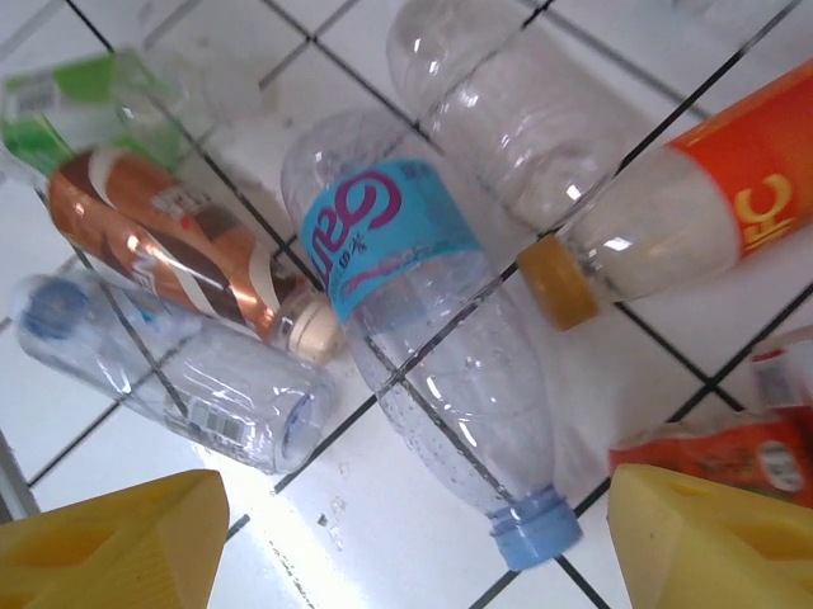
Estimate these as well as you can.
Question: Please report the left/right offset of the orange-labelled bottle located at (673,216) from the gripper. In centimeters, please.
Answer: 10.1 centimeters right.

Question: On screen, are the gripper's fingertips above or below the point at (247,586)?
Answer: Above.

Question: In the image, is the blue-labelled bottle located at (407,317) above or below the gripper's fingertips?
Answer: Above.

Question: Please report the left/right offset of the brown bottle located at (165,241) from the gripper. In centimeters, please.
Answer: 11.6 centimeters left.

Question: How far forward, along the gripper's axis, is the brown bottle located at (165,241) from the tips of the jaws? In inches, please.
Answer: Roughly 6.2 inches.

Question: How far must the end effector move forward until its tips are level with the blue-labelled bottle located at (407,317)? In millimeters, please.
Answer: 102 millimeters.

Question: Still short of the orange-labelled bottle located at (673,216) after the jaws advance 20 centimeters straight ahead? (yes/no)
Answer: No

